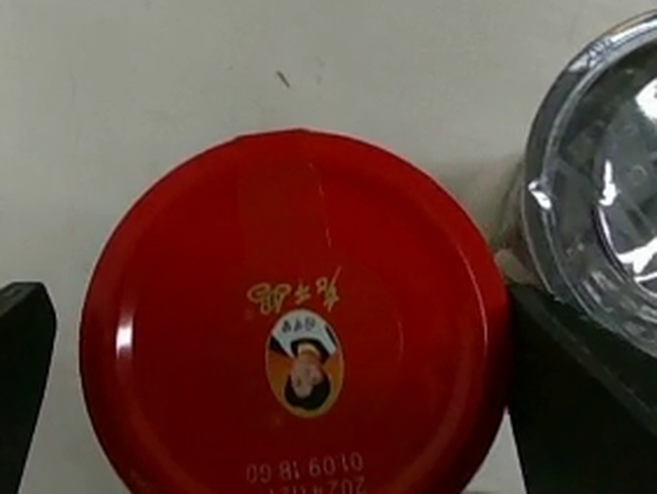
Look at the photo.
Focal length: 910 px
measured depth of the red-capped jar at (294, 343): 133 mm.
